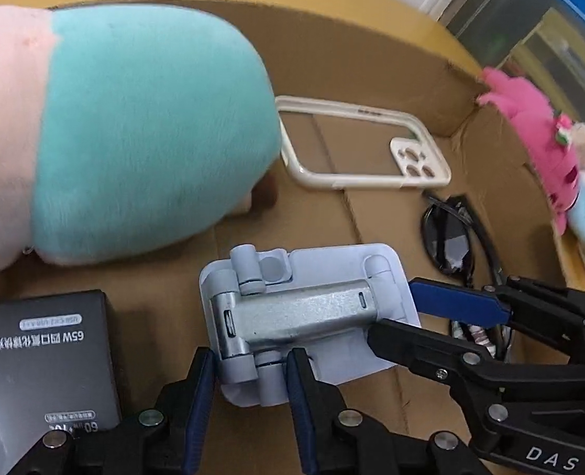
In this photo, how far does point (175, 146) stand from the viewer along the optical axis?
0.08m

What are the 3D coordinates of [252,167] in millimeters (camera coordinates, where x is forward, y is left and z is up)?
(105, 13, 23)

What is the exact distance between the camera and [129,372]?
0.375 ft

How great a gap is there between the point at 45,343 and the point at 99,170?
5.5 centimetres

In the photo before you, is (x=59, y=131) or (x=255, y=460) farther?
(x=255, y=460)

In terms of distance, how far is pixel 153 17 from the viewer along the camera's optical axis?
0.248 feet

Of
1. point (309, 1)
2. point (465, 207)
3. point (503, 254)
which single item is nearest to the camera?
point (465, 207)

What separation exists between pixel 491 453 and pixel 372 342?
0.07m

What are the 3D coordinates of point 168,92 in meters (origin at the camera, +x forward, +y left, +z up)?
(0.075, 0.031, 0.039)

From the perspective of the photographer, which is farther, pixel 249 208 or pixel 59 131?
pixel 249 208

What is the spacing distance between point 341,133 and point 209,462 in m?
0.22

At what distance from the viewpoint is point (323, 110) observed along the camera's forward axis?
0.22 meters

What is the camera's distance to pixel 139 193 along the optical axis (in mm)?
82

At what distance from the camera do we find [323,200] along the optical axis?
0.641 feet

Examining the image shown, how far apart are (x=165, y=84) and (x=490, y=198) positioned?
29.2cm

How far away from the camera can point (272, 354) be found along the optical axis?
0.12 metres

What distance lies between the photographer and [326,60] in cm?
19.3

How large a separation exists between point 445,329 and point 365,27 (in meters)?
0.20

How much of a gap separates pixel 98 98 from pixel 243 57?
5.0 centimetres

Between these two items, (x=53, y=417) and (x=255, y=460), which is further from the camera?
(x=255, y=460)

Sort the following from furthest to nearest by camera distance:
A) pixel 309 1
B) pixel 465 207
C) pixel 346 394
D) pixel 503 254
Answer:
1. pixel 309 1
2. pixel 503 254
3. pixel 465 207
4. pixel 346 394

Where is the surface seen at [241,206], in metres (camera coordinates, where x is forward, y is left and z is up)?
(0.156, 0.024, 0.015)

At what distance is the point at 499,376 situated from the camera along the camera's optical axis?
90 mm
